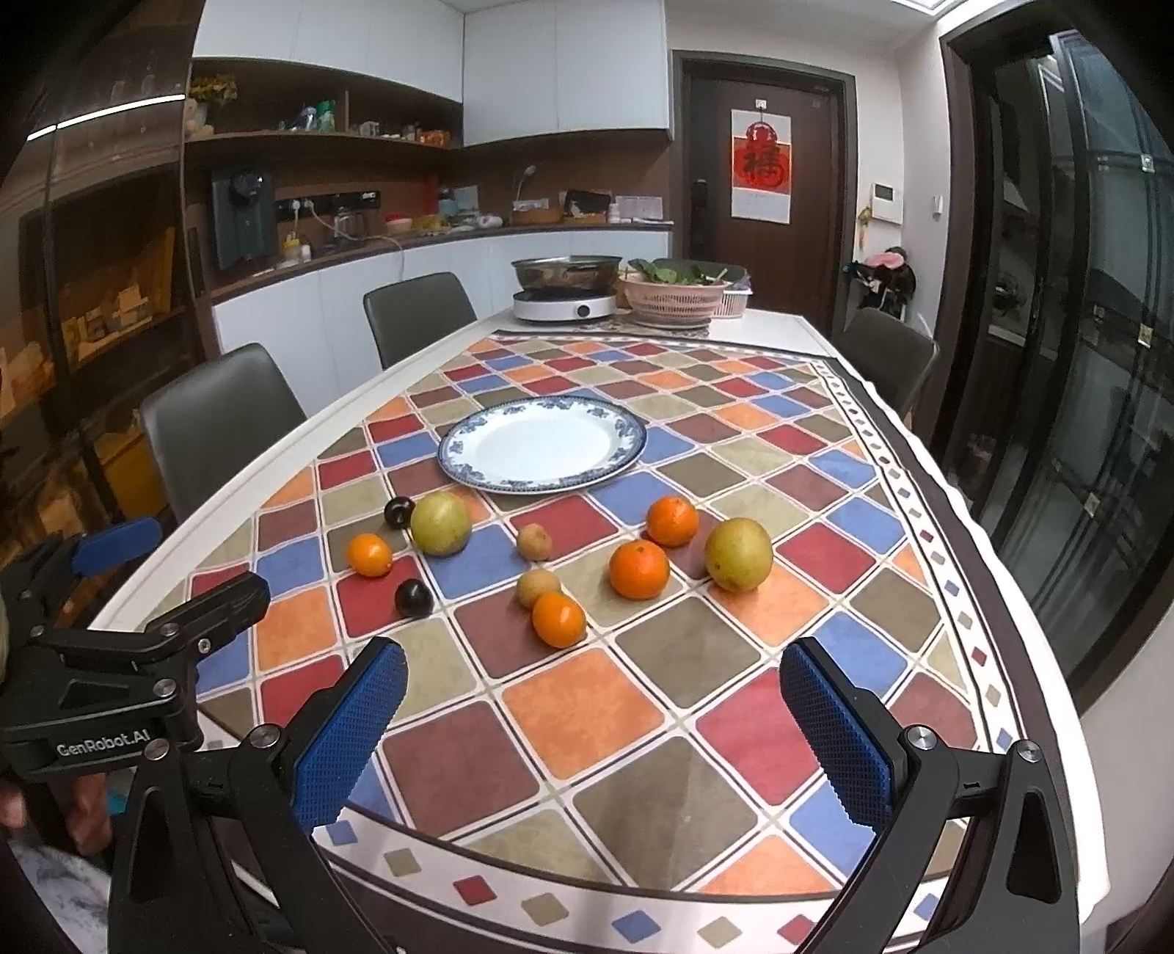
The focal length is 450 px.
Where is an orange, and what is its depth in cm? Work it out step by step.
Position in the image: (637, 568)
Endpoints: (609, 570), (668, 570)
Span in pixels = 668 - 609 = 59 px
True span ≈ 3.9 cm
Depth = focal length * true span / span in pixels = 450 * 3.9 / 59 = 29.7 cm
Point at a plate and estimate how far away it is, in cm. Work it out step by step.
Position in the image: (536, 445)
Endpoints: (438, 456), (645, 433)
Span in pixels = sqrt((645 - 438)^2 + (456 - 433)^2) = 208 px
True span ≈ 21.7 cm
Depth = focal length * true span / span in pixels = 450 * 21.7 / 208 = 46.9 cm
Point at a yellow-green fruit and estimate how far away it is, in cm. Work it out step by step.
Position in the image: (739, 555)
Endpoints: (738, 517), (738, 591)
Span in pixels = 591 - 517 = 74 px
True span ≈ 4.9 cm
Depth = focal length * true span / span in pixels = 450 * 4.9 / 74 = 29.8 cm
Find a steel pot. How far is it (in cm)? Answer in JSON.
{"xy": [572, 273], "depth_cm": 88.5}
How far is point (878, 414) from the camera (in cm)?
57.6
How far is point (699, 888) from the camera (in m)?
0.15
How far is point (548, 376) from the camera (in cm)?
67.7
